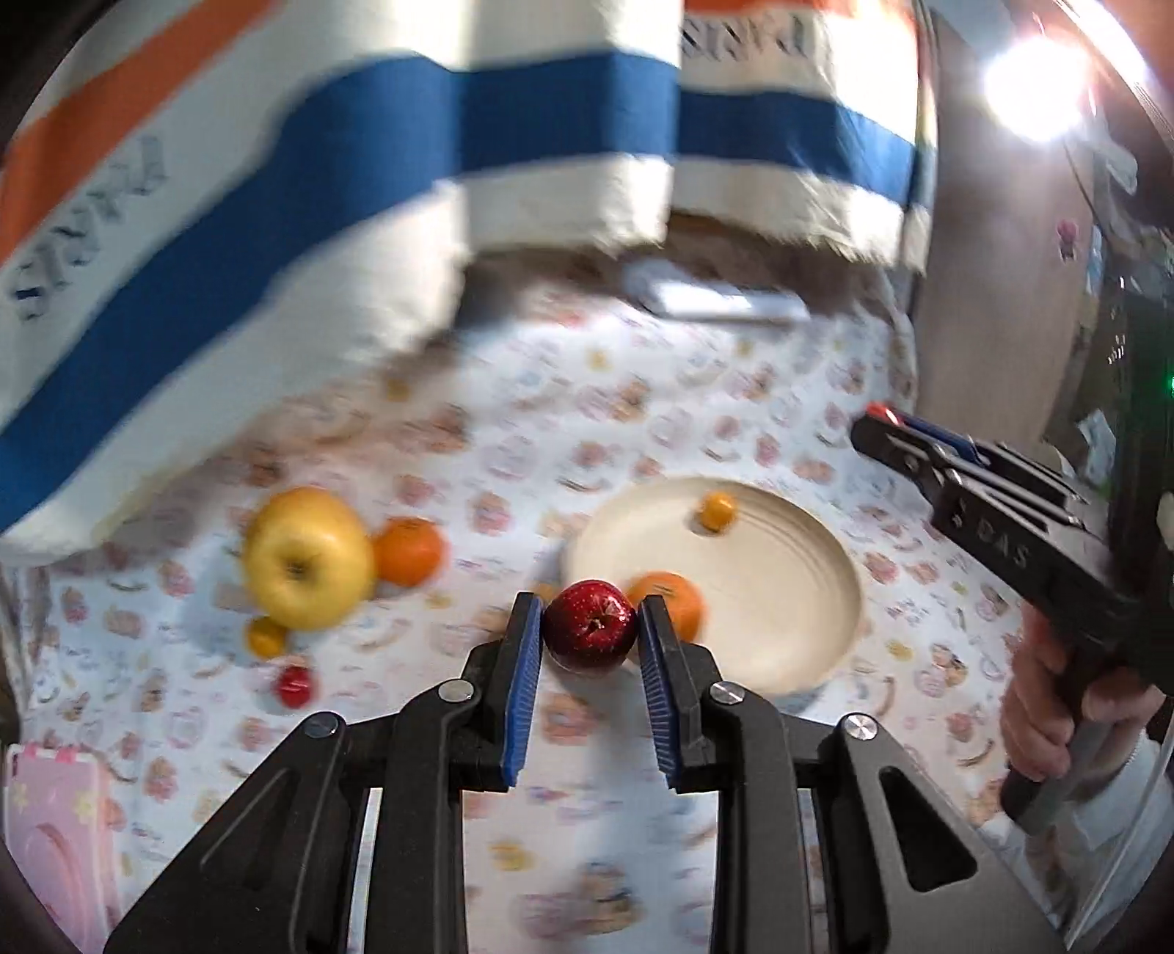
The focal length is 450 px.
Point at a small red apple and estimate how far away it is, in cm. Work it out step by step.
Position in the image: (588, 624)
Edges: (551, 654), (627, 601)
Span in the image = √((627 - 551)² + (654 - 601)²) = 93 px
True span ≈ 2.5 cm
Depth = focal length × true span / span in the image = 450 × 2.5 / 93 = 12.1 cm
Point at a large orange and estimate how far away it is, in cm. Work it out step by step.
Position in the image: (682, 597)
Edges: (640, 577), (701, 622)
Span in the image = √((701 - 640)² + (622 - 577)²) = 76 px
True span ≈ 4.1 cm
Depth = focal length × true span / span in the image = 450 × 4.1 / 76 = 24.3 cm
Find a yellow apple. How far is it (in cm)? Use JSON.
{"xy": [307, 558], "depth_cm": 21.1}
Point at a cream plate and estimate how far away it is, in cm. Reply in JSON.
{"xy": [776, 581], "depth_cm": 28.8}
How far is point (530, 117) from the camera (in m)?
0.162
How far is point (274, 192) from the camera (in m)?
0.106
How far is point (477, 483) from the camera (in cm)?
31.4
